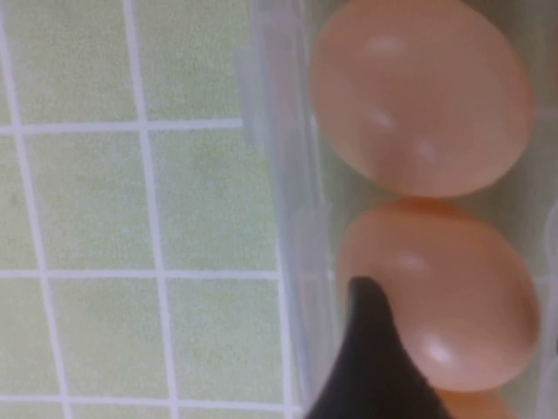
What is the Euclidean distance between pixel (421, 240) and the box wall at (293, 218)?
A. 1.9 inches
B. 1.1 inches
A. 1.9 inches
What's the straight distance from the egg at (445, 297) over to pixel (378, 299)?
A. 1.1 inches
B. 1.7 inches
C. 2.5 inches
A. 1.1 inches
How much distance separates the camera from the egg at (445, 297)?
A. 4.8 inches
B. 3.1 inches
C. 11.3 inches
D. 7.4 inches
A. 4.8 inches
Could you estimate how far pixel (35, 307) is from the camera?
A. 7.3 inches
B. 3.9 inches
A. 7.3 inches
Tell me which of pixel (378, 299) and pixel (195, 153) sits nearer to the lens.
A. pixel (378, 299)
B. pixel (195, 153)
A. pixel (378, 299)
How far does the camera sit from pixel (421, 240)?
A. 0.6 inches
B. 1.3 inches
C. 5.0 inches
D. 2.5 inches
C. 5.0 inches
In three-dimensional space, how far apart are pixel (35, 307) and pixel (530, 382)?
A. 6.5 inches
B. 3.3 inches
A. 6.5 inches
